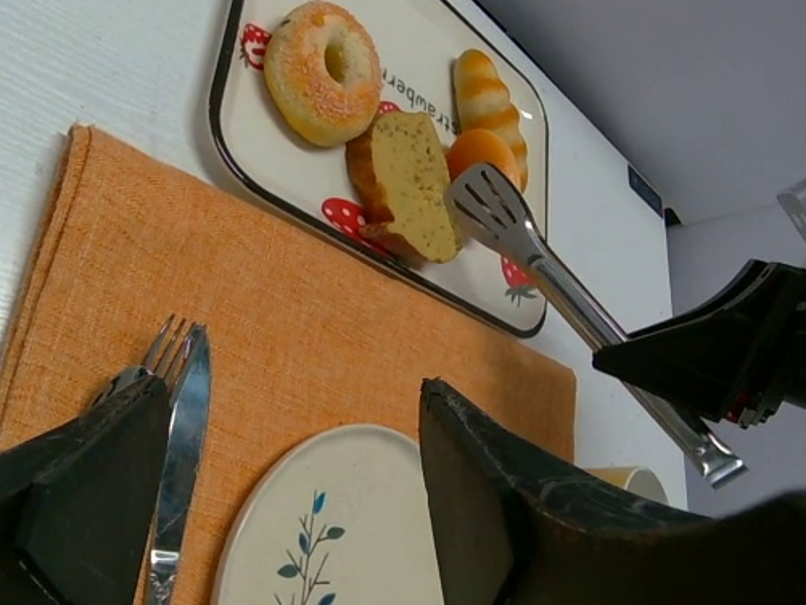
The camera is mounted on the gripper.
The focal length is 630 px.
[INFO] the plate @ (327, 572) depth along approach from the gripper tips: 32 mm.
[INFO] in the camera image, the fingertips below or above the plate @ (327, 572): Above.
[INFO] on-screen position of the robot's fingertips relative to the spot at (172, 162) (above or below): Below.
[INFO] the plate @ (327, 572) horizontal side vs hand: Right.
